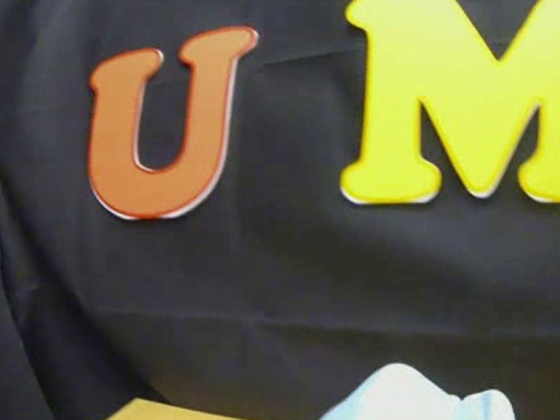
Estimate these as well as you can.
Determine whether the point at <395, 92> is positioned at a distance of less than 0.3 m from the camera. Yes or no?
No
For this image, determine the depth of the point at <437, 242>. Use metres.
It's 0.45 m away.
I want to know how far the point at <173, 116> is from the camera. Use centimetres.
Approximately 63 cm.
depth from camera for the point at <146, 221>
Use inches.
Its depth is about 26 in.
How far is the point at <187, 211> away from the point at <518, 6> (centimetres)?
I get 49 cm.
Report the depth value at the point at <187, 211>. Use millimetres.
Close to 615 mm.
